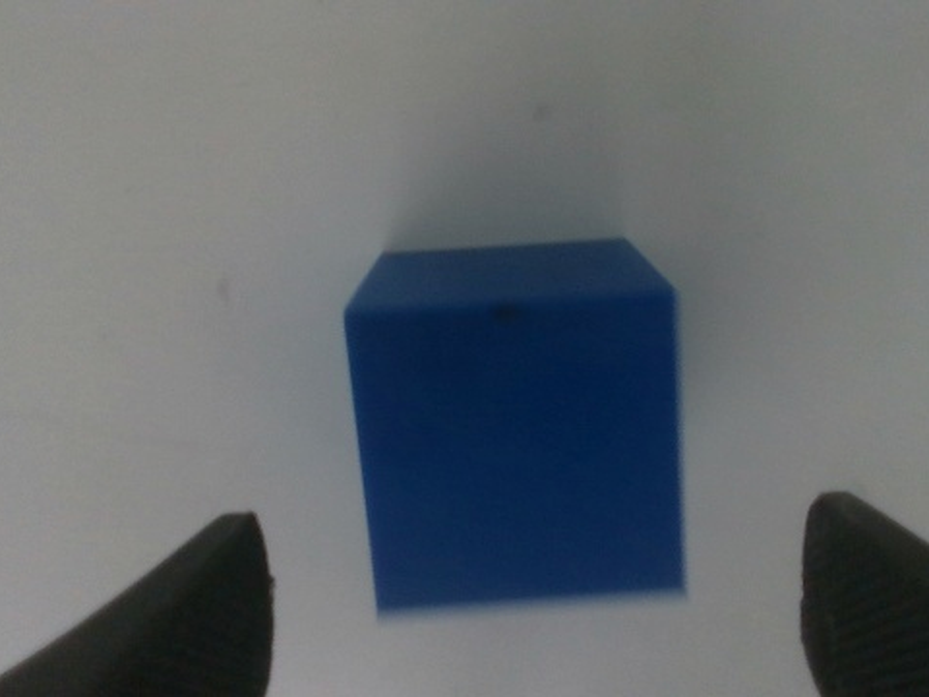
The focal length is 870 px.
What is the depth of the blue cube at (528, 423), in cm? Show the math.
Real size ~ 4.9 cm
Opposite edges: (359, 436), (677, 412)
Size in the image = sqrt((677 - 359)**2 + (436 - 412)**2) = 319 px
Distance from the camera = focal length * real size / size in the image = 870 * 4.9 / 319 = 13.4 cm
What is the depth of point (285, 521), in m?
0.191
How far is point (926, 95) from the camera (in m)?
0.172
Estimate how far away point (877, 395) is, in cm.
18.7
